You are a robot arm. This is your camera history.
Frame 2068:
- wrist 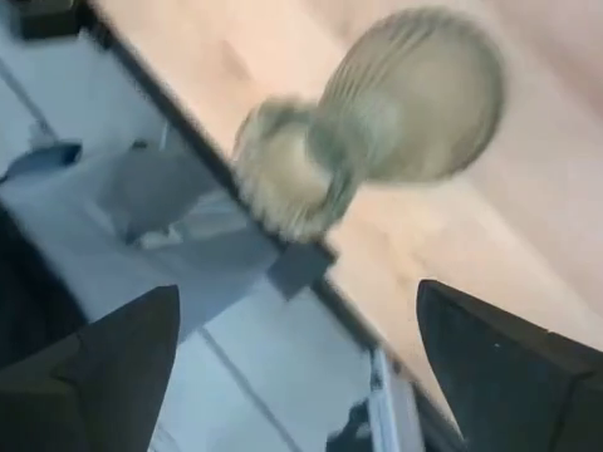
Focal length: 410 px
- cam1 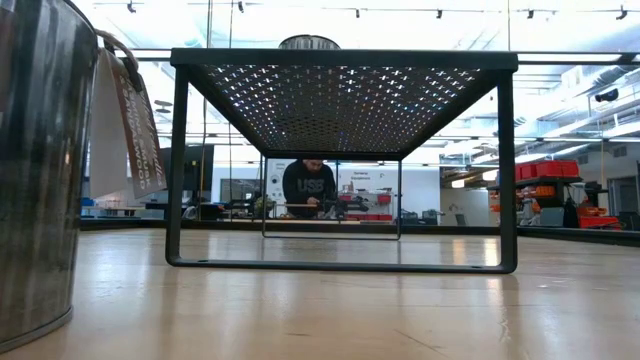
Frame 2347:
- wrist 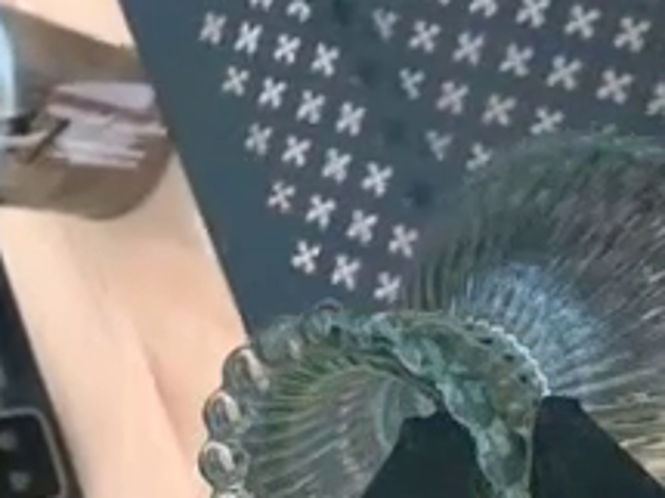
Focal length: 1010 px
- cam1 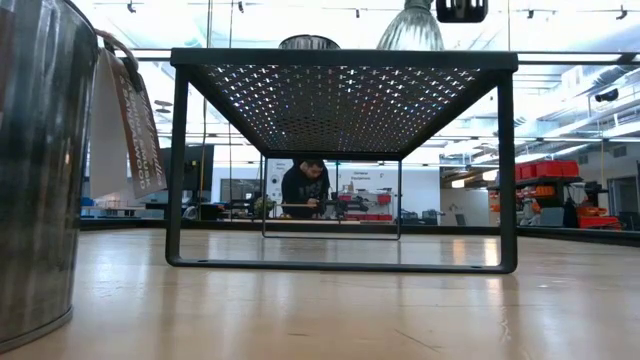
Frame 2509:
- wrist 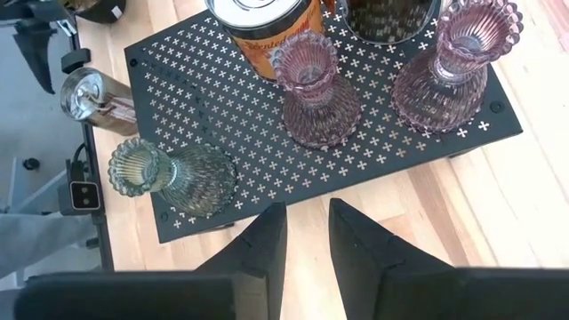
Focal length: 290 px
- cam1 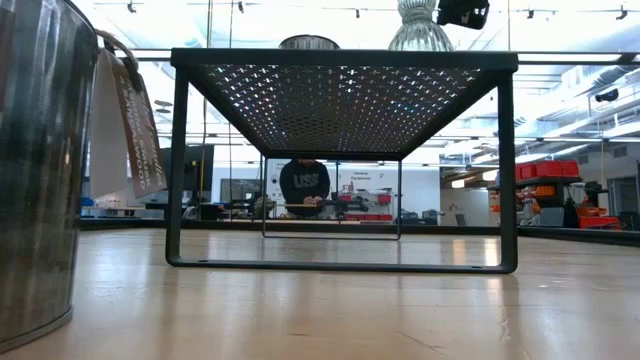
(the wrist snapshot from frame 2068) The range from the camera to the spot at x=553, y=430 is 0.07 metres.
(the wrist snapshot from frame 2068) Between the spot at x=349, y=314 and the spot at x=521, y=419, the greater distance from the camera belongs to the spot at x=349, y=314.
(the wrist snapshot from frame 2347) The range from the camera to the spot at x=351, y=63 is 0.24 metres.
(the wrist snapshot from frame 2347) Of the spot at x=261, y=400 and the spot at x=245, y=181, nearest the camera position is the spot at x=261, y=400.
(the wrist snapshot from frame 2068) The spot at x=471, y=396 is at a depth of 0.09 metres.
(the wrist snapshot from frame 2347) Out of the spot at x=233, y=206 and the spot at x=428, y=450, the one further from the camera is the spot at x=233, y=206.
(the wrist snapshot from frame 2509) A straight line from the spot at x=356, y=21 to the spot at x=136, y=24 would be 0.42 metres long.
